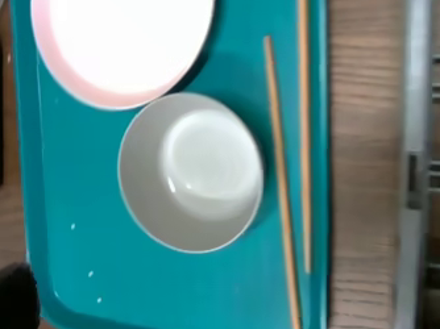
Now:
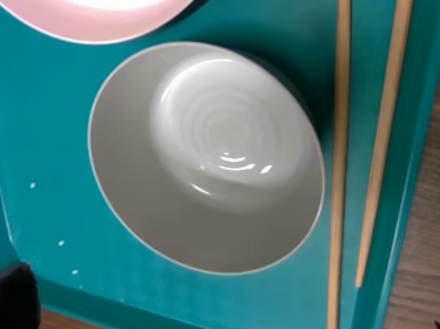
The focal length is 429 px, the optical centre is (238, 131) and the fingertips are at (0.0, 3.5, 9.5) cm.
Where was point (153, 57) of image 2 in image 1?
[159, 108]
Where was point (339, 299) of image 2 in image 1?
[296, 289]
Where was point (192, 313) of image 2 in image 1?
[193, 322]
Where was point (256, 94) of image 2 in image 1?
[224, 133]
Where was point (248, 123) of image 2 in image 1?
[221, 155]
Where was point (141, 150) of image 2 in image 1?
[153, 179]
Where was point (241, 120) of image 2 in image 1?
[217, 153]
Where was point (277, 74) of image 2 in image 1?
[235, 116]
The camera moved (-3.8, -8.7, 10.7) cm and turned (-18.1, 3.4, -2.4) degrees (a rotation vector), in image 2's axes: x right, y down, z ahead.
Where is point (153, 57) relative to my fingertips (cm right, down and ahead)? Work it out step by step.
Same point in image 1: (159, 108)
Lens distortion: small
With the camera's turn undone = (159, 108) rotated by (18.1, -3.4, 2.4) degrees = (130, -41)
Shift in y = -41 - 57 = -98 px
Pixels from centre = -41 - 131 = -172 px
Depth = (focal length × move down - pixels from centre × move ahead) / shift = (429 × (-8.7) - (-172) × 10.7) / (-98) = (-3732.3 - (-1840.4)) / (-98) = -1891.9 / (-98) = 19.3 cm
Right of the camera = (x - centre x) × depth / focal length = (153 - 238) × 19.3 / 429 = -3.8 cm
Down from the camera = (y - centre y) × depth / focal length = (57 - 131) × 19.3 / 429 = -3.3 cm
Offset = (right, down, depth) - fingertips = (-3.8, -3.3, 19.3) - (0.0, 3.5, 9.5) = (-3.8, -6.8, 9.8) cm
Is that point where the fingertips would close? no
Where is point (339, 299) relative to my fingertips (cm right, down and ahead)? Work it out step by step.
Same point in image 1: (296, 289)
Lens distortion: small
With the camera's turn undone = (296, 289) rotated by (18.1, -3.4, 2.4) degrees = (264, 148)
Shift in y = 148 - 299 = -151 px
Pixels from centre = 148 - 131 = 17 px
Depth = (focal length × move down - pixels from centre × move ahead) / shift = (429 × (-8.7) - 17 × 10.7) / (-151) = (-3732.3 - 181.9) / (-151) = -3914.2 / (-151) = 25.9 cm
Right of the camera = (x - centre x) × depth / focal length = (339 - 238) × 25.9 / 429 = 6.1 cm
Down from the camera = (y - centre y) × depth / focal length = (299 - 131) × 25.9 / 429 = 10.1 cm
Offset = (right, down, depth) - fingertips = (6.1, 10.1, 25.9) - (0.0, 3.5, 9.5) = (6.1, 6.6, 16.4) cm
Is that point where the fingertips would close? no
